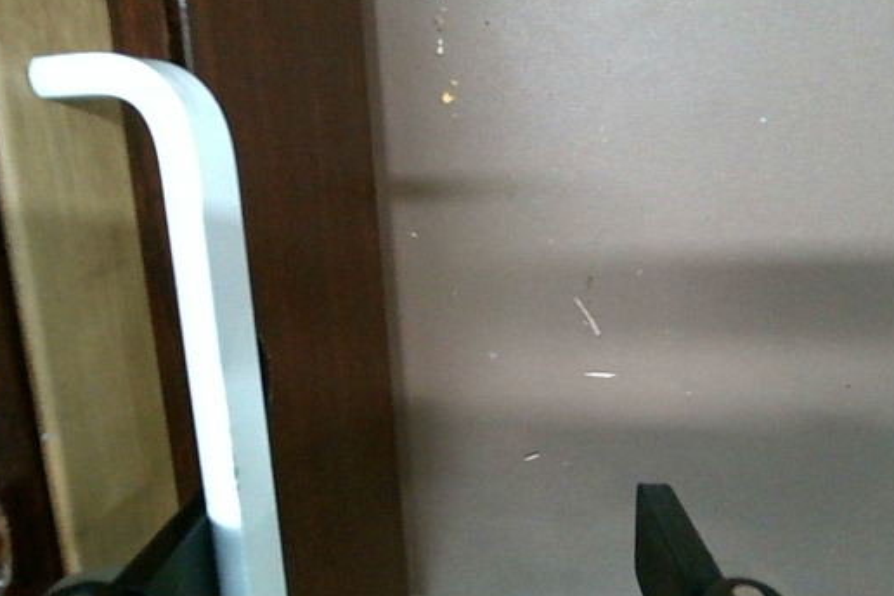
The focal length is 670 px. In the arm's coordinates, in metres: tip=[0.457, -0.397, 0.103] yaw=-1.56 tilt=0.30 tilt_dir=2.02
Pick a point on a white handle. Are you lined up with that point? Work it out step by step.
White handle: at (182, 113)
Where the gripper would land: (532, 343)
Error right in the picture ≈ -0.029 m
Error up in the picture ≈ 0.094 m
Picture right, in the arm's axes = (cos(yaw), sin(yaw)) = (cos(-1.56), sin(-1.56)) = (0.011, -1.000)
Picture up, in the arm's axes = (-sin(yaw), cos(yaw)) = (1.000, 0.011)
Move = error right · picture right + error up · picture up = -0.029 · (0.011, -1.000) + 0.094 · (1.000, 0.011) = (0.094, 0.030) m
Target = tip + move = (0.457, -0.397) + (0.094, 0.030) = (0.551, -0.367) m
Distance to move = √(0.094² + 0.030²) = 0.099 m
Lined up (within 0.02 m)? 0.099 ≥ 0.02, so no
